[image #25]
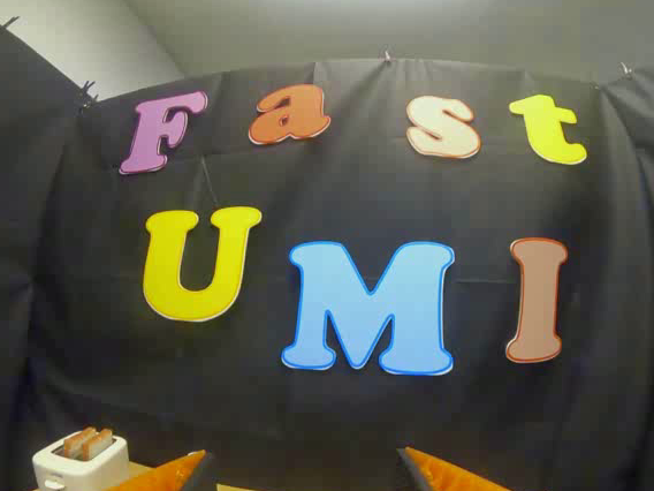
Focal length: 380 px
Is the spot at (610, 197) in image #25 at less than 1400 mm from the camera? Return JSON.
{"answer": true}

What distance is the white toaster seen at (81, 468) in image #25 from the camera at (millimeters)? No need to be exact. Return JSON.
{"answer_mm": 407}

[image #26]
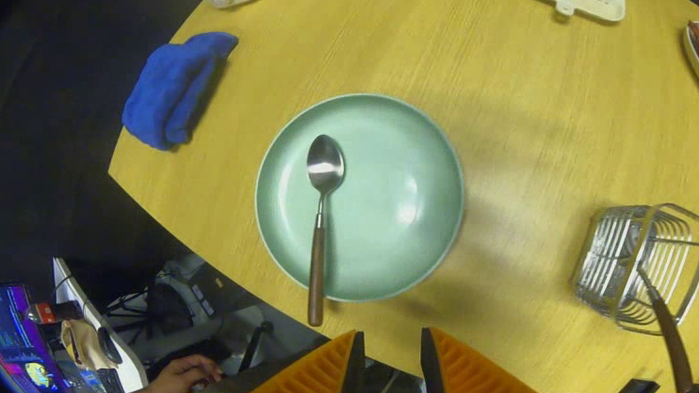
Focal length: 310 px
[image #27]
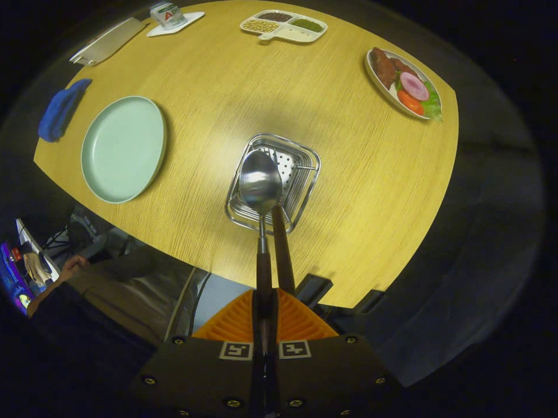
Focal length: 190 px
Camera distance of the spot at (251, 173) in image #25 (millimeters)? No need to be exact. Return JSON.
{"answer_mm": 927}

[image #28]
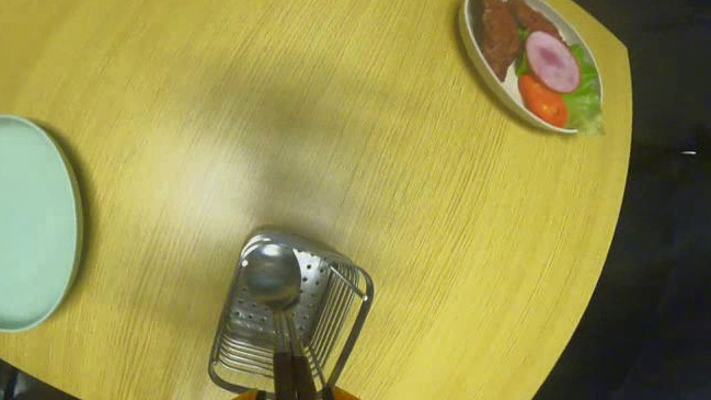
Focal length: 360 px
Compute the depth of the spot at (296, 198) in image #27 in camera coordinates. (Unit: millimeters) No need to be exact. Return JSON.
{"answer_mm": 292}

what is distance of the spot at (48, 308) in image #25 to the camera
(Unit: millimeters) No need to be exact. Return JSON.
{"answer_mm": 938}

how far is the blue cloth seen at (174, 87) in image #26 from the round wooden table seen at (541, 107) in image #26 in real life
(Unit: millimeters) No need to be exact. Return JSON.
{"answer_mm": 440}

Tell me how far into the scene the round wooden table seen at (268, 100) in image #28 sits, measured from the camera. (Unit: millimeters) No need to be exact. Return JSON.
{"answer_mm": 276}

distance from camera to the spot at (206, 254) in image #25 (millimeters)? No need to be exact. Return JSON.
{"answer_mm": 880}

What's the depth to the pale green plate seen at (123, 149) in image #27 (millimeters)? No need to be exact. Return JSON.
{"answer_mm": 237}

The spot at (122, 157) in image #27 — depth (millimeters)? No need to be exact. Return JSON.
{"answer_mm": 240}

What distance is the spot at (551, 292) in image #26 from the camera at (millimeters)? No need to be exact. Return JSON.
{"answer_mm": 232}

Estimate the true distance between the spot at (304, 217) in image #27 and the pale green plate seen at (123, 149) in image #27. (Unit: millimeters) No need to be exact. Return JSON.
{"answer_mm": 349}

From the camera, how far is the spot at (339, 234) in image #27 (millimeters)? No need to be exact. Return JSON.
{"answer_mm": 316}

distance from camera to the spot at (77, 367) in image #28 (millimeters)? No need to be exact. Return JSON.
{"answer_mm": 227}

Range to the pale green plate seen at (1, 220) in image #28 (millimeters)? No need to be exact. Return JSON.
{"answer_mm": 205}

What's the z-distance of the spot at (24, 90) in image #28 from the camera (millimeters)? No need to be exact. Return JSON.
{"answer_mm": 218}

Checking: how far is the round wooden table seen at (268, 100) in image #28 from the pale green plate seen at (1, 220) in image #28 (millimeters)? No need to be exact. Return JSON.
{"answer_mm": 274}

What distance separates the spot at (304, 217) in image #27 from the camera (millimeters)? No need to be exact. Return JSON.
{"answer_mm": 303}

